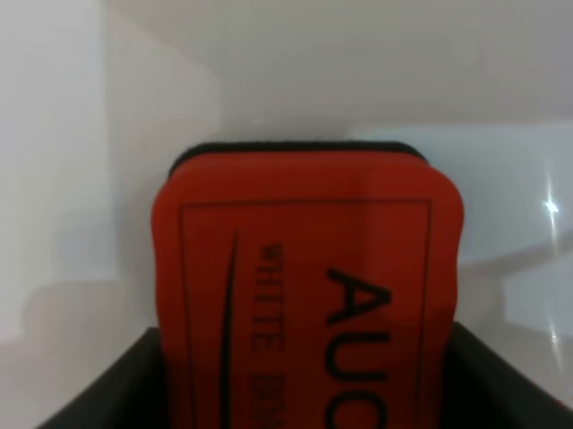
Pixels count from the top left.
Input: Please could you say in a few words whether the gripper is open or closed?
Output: Seemingly closed around the red item.
Input: How far back from the lens is the spot at pixel (407, 254)? (Unit: millimeters) Format: JSON
Output: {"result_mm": 89}
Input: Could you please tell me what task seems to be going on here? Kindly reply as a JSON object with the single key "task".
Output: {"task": "grasping or holding a red item with black lettering"}
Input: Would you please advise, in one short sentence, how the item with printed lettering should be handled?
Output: Grip it gently by its opposite sides so that it doesn't slip or get squashed.
Input: Depth order question: does the spot at pixel (407, 176) come after the spot at pixel (518, 319) going away from the camera? Format: JSON
Output: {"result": false}
